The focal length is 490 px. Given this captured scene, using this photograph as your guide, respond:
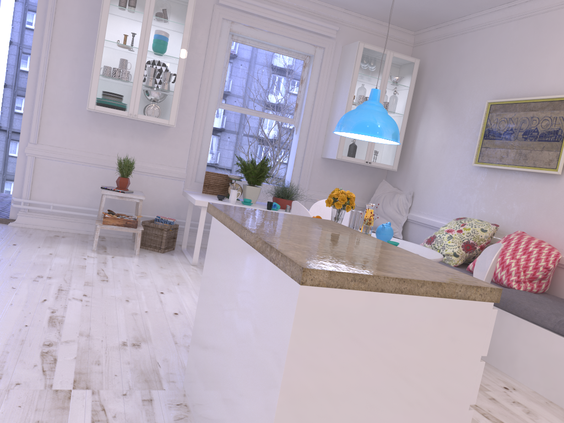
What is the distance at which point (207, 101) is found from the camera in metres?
5.28

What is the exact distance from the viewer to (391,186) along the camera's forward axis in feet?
19.5

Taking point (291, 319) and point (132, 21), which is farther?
point (132, 21)

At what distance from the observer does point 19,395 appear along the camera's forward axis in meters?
1.93

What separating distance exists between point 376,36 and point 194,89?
2.30 m

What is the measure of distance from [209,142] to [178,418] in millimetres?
3793

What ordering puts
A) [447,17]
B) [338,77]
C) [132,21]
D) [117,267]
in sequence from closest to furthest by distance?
[117,267]
[132,21]
[447,17]
[338,77]

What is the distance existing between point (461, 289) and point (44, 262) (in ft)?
10.9

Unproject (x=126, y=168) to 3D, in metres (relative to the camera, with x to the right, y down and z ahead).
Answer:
(-1.45, -0.40, 4.57)

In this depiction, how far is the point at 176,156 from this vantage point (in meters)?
5.26

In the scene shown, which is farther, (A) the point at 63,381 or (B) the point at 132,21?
(B) the point at 132,21

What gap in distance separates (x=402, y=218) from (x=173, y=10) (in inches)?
130

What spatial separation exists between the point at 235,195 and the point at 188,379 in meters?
2.63

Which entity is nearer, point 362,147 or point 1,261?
point 1,261

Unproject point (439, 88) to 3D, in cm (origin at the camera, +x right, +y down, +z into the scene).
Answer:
(175, -137, 545)

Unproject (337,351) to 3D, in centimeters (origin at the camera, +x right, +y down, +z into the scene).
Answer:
(15, 37, 128)

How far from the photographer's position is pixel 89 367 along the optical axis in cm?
226

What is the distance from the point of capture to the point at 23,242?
422cm

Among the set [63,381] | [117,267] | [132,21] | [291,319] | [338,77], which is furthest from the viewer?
[338,77]

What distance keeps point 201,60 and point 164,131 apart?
86cm

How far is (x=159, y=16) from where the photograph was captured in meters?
4.61

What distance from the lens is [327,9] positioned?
219 inches

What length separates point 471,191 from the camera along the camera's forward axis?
15.6ft
